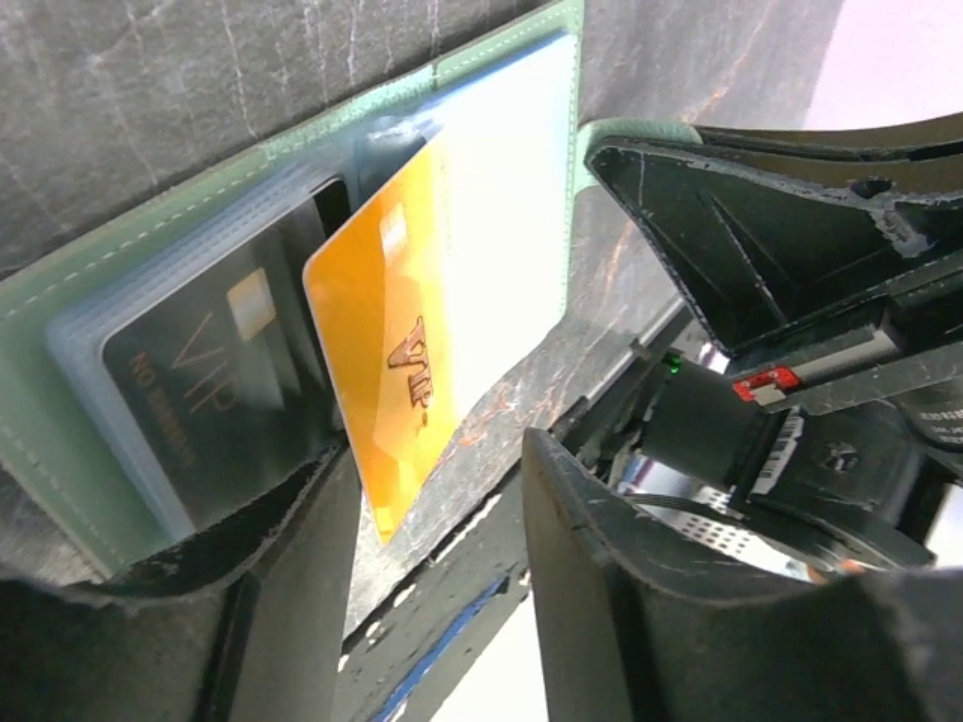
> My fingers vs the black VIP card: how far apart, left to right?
Left by 0.037 metres.
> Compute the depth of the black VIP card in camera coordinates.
0.107 metres.
